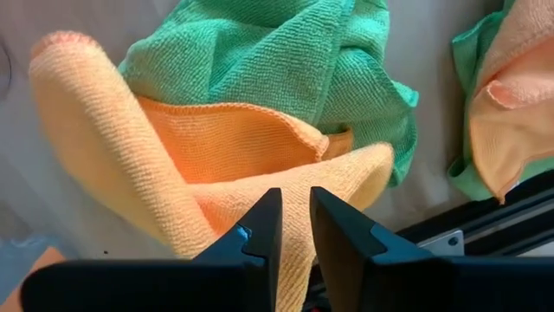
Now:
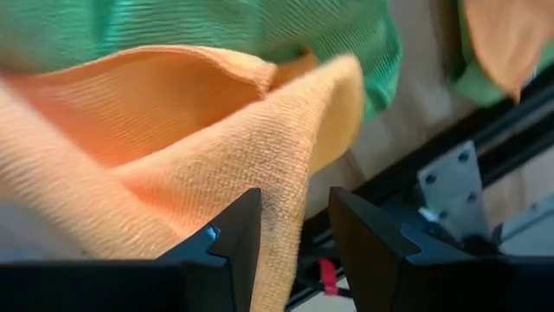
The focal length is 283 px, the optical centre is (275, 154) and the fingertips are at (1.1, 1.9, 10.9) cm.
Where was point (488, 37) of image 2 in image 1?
[484, 150]
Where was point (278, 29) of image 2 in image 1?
[335, 111]
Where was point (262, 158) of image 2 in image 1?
[304, 200]
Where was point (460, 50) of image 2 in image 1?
[461, 154]
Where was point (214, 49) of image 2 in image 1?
[289, 116]
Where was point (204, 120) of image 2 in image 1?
[267, 168]
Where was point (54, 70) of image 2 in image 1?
[175, 104]
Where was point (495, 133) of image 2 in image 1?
[482, 227]
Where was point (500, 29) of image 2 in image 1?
[494, 147]
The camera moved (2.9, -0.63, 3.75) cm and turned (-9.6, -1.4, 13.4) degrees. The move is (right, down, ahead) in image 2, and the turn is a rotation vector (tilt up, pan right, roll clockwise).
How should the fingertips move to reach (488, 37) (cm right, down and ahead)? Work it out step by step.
In image 1: (484, 150)
Lens distortion: small
With the camera's turn undone = (484, 150) rotated by (9.6, 1.4, -13.4) degrees = (489, 50)
Disparity in y = 50 - 37 = 13 px
Pixels from centre = 50 - 154 = -104 px
Depth = (focal length * move down - pixels from centre * move ahead) / disparity = (283 * (-0.63) - (-104) * 3.75) / 13 = (-178.29 - (-390)) / 13 = 211.71 / 13 = 16.3 cm
Right of the camera ≈ 12.5 cm
Down from the camera ≈ -6.8 cm
Offset = (right, down, depth) - fingertips = (12.5, -6.8, 16.3) - (1.1, 1.9, 10.9) = (11.4, -8.7, 5.4) cm
Between the fingers? no
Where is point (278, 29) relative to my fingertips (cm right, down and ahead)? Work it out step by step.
In image 1: (335, 111)
Lens distortion: small
With the camera's turn undone = (335, 111) rotated by (9.6, 1.4, -13.4) degrees = (327, 46)
Disparity in x = 327 - 278 = 49 px
Pixels from centre = 327 - 275 = 52 px
Depth = (focal length * move right - pixels from centre * move ahead) / disparity = (283 * 2.9 - 52 * 3.75) / 49 = (820.7 - 195) / 49 = 625.7 / 49 = 12.8 cm
Right of the camera = (x - centre x) * depth / focal length = (278 - 275) * 12.8 / 283 = 0.1 cm
Down from the camera = (y - centre y) * depth / focal length = (29 - 154) * 12.8 / 283 = -5.7 cm
Offset = (right, down, depth) - fingertips = (0.1, -5.7, 12.8) - (1.1, 1.9, 10.9) = (-1.0, -7.6, 1.9) cm
Between the fingers? no
